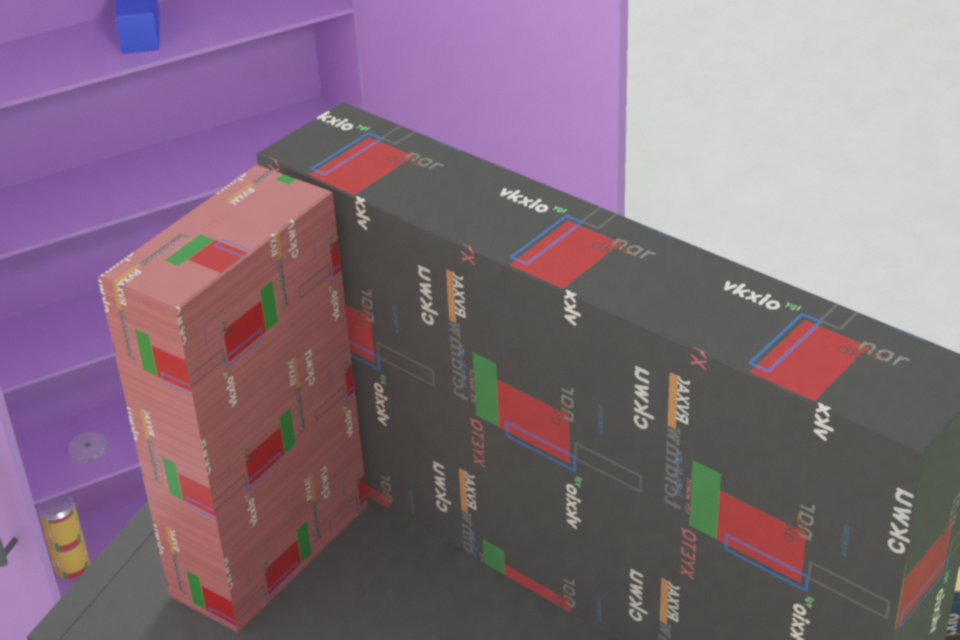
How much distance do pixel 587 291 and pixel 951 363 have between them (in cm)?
12.9

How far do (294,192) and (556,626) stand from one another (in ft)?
0.699

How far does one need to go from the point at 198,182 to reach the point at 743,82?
1.707m

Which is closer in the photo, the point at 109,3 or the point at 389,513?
the point at 389,513

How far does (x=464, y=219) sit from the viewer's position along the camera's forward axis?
2.075ft

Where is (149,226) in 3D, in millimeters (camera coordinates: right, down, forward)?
(-469, -133, 2322)

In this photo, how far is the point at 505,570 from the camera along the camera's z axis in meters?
0.713

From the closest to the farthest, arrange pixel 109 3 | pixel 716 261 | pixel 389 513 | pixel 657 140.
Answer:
pixel 716 261 → pixel 389 513 → pixel 109 3 → pixel 657 140

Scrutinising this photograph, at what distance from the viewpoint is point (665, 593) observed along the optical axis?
645 millimetres

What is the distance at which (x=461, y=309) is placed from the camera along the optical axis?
0.639 meters

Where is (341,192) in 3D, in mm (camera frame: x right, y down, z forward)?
(-55, -51, 652)

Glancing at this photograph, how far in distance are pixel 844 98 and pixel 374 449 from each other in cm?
291.9

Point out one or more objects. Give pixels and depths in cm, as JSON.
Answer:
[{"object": "box", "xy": [240, 390], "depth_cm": 63.9}]

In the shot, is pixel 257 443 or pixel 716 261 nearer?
pixel 716 261

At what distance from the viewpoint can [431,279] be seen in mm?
642

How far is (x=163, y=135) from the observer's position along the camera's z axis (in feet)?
7.396

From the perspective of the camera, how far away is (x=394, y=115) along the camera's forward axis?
2.161 metres

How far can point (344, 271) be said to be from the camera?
0.679 metres
